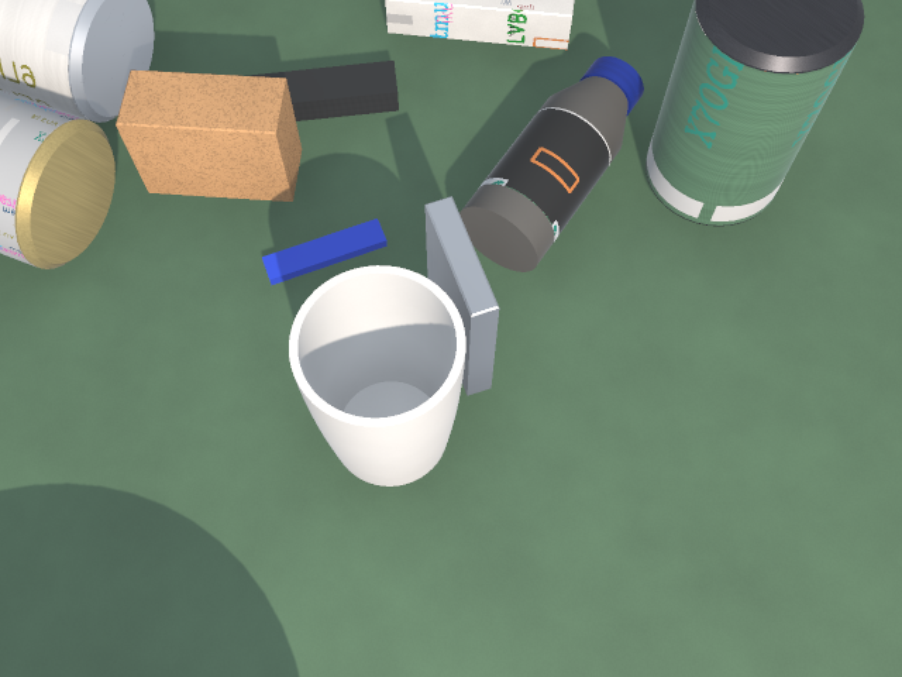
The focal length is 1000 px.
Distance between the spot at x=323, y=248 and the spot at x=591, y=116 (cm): 14.4
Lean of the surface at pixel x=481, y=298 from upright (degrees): 90
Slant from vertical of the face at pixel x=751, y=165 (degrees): 0
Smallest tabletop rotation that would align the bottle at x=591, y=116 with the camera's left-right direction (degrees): 56
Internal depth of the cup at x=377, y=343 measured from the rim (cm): 9.3
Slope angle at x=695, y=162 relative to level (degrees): 90
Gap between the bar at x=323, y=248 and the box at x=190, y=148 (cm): 2.8
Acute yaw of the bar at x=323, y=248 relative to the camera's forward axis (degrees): 68
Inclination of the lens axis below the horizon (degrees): 65
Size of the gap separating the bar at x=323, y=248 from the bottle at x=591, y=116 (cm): 3.8
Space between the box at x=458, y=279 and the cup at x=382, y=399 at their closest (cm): 0.6
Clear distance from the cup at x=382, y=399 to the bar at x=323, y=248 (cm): 6.5
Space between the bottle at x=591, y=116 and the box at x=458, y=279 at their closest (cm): 2.5
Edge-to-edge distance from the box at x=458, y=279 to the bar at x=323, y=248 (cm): 3.6
